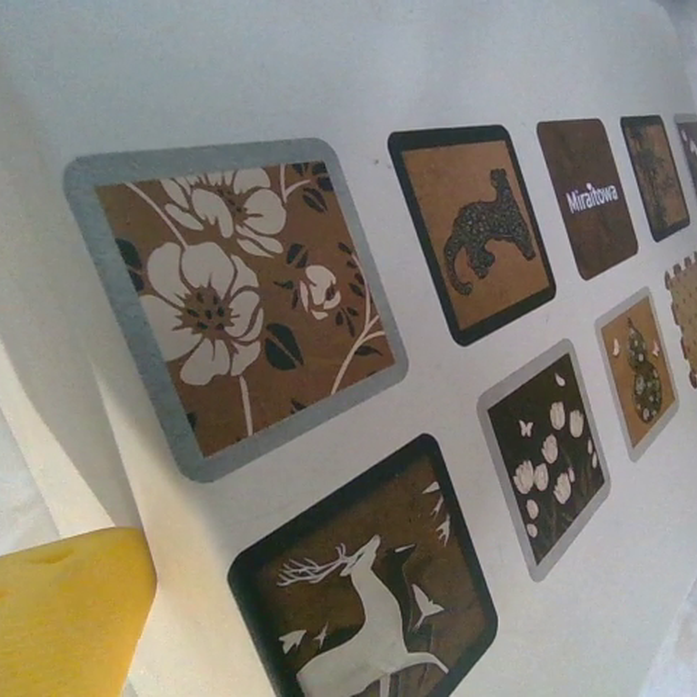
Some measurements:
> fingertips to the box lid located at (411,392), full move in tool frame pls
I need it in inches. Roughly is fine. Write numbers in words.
left: zero inches, up: one inch, forward: zero inches
